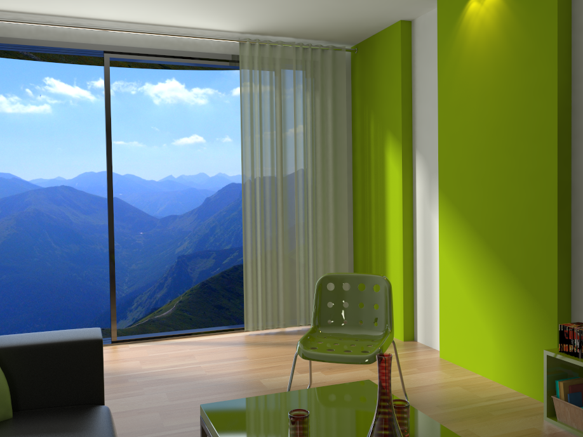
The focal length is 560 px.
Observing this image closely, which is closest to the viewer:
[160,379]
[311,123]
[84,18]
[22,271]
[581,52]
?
[581,52]

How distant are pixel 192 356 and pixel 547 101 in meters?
3.03

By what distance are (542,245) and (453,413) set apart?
1080 millimetres

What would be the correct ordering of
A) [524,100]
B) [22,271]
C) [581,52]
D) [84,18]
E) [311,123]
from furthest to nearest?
[22,271] → [311,123] → [84,18] → [524,100] → [581,52]

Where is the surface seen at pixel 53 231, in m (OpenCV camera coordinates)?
(-4.30, 0.23, 10.19)

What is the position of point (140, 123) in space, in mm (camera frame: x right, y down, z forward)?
(-2879, -1811, 10700)

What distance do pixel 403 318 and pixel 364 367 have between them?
818 mm

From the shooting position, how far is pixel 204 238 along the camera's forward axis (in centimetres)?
1103

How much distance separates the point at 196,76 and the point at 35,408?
927 centimetres

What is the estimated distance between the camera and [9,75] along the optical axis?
978cm

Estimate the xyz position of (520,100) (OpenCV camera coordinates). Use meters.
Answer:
(1.37, -0.71, 3.35)

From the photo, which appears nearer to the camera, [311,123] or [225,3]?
[225,3]

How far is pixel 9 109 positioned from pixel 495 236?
900 centimetres

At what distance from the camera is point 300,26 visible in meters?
4.71

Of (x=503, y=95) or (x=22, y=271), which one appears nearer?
(x=503, y=95)

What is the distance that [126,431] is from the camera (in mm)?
2962

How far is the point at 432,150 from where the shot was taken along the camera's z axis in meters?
4.38

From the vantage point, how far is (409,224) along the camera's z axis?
4645mm

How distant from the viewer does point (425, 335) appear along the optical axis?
455cm

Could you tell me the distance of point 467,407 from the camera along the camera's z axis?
321 centimetres

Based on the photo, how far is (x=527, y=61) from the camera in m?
3.29

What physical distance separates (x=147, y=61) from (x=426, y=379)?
11.1 feet

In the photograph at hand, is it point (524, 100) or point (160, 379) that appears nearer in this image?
point (524, 100)
